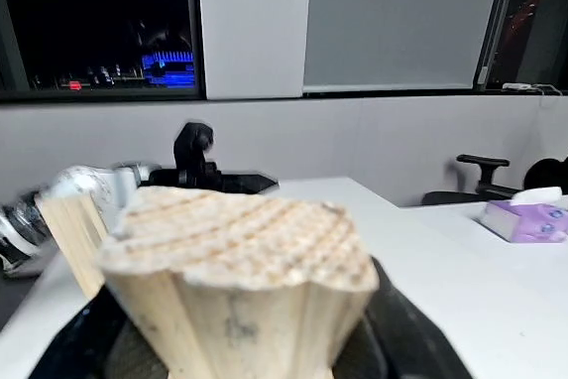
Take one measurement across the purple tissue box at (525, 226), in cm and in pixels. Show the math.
Actual size ≈ 7.4 cm
Opposite edges: (525, 242), (527, 204)
Size in the image = √((527 - 525)² + (242 - 204)²) = 38 px
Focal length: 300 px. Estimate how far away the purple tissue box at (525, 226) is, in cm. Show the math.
Depth = focal length · actual size / size in the image = 300 · 7.4 / 38 = 58.4 cm
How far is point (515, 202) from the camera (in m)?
0.604
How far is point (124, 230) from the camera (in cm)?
6.2
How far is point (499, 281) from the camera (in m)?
0.490
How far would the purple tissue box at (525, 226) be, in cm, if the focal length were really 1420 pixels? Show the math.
Depth = focal length · actual size / size in the image = 1420 · 7.4 / 38 = 276.5 cm
